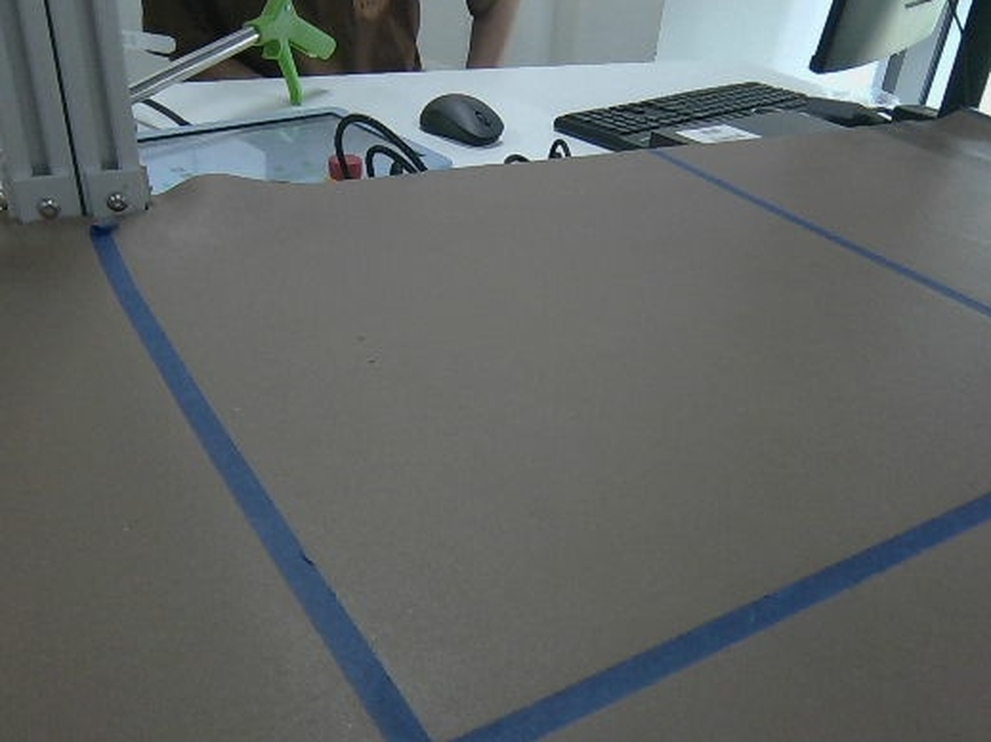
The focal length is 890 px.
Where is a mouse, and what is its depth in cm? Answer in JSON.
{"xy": [453, 115], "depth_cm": 97.9}
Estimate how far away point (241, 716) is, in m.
0.221
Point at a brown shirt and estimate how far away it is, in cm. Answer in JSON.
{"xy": [369, 18], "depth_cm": 140.1}
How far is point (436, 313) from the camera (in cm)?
41.4
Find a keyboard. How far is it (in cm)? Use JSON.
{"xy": [627, 124], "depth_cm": 103.6}
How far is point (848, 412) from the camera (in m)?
0.375
